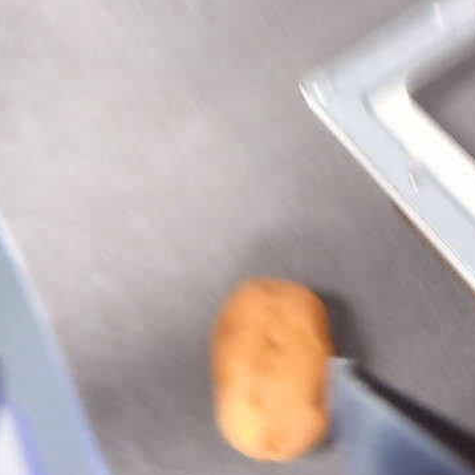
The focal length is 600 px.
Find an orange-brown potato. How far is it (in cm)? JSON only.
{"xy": [272, 368], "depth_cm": 28.5}
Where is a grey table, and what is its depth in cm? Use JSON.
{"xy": [138, 141], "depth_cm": 42.2}
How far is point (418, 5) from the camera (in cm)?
38.6
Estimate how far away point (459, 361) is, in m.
0.312
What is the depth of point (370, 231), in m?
0.349
